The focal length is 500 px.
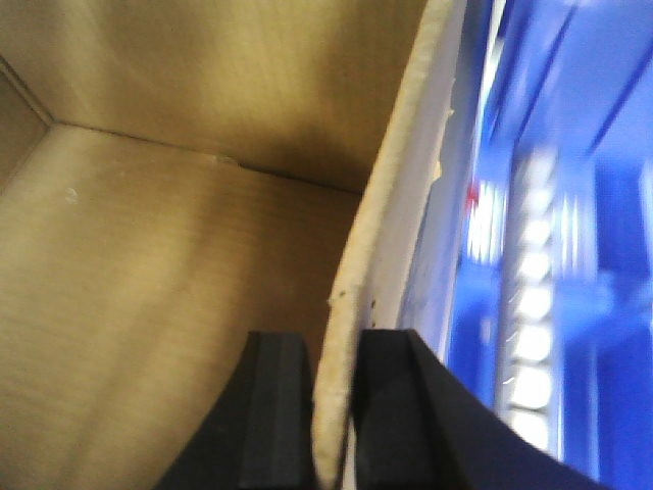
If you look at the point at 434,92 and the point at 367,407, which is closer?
the point at 367,407

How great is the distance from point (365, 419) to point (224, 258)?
0.24 metres

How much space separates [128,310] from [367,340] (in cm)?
23.5

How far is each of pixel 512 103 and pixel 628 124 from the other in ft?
0.30

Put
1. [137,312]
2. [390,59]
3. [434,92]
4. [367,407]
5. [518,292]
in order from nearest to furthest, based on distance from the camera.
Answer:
[367,407], [434,92], [390,59], [137,312], [518,292]

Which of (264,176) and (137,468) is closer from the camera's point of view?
(137,468)

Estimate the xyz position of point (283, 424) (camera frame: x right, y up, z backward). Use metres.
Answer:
(-0.006, -0.030, -0.077)

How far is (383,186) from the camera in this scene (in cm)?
10.5

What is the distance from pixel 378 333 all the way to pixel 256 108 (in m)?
0.22

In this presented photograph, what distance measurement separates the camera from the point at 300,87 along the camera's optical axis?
26.5cm

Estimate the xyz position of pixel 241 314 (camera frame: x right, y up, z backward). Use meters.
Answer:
(-0.048, -0.050, -0.293)

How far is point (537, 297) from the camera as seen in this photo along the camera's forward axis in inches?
16.07

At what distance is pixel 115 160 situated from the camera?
0.36 m

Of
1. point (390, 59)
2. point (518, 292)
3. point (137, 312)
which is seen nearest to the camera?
point (390, 59)

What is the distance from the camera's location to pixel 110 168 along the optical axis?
35.4cm

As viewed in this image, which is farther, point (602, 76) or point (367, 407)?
point (602, 76)

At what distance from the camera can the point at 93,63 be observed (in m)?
0.31

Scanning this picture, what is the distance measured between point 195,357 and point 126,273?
0.07 m

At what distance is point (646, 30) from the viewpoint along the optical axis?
0.35m

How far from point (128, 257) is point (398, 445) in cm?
27.5

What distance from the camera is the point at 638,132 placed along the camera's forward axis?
422 millimetres

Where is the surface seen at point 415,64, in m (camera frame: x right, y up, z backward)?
(0.022, 0.039, -0.121)

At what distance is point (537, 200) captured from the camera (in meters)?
0.45
